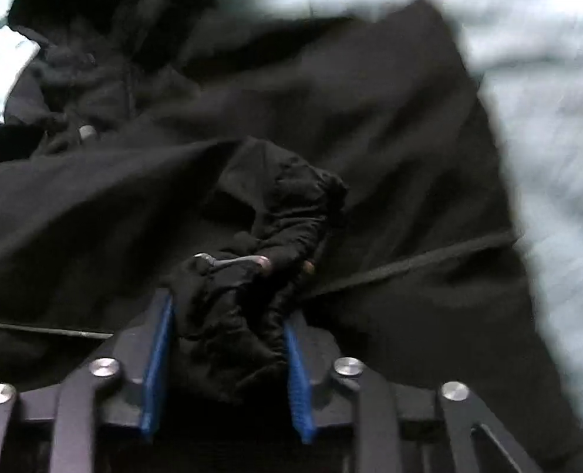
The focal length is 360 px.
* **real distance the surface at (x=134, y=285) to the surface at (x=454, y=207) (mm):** 144
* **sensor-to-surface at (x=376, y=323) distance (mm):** 139
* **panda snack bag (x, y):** Not in frame.
